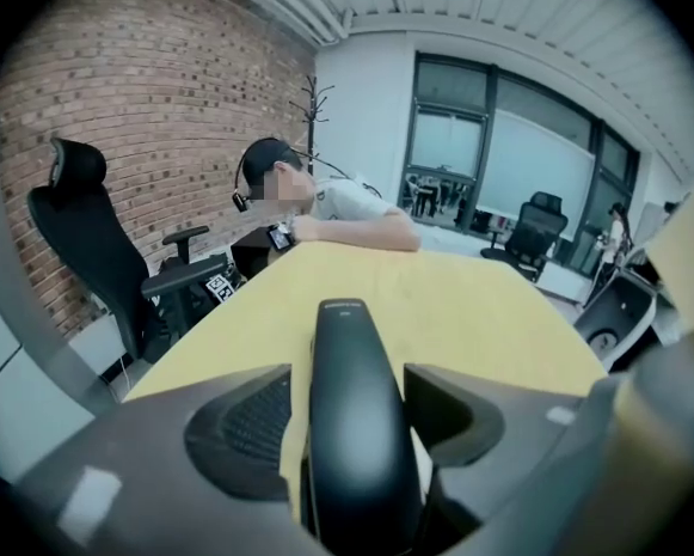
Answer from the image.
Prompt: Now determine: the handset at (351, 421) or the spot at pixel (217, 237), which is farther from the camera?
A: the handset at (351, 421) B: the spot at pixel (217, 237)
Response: B

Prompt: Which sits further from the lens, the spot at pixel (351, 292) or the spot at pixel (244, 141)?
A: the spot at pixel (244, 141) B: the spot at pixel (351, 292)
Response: A

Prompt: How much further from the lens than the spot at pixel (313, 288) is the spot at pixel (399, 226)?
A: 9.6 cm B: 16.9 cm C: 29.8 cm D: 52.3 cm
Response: B

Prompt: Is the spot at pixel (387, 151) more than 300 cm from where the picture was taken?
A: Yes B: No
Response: B

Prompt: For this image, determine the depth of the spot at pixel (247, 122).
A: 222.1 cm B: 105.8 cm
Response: B

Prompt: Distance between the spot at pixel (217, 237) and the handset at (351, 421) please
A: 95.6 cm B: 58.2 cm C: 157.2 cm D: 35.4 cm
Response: C

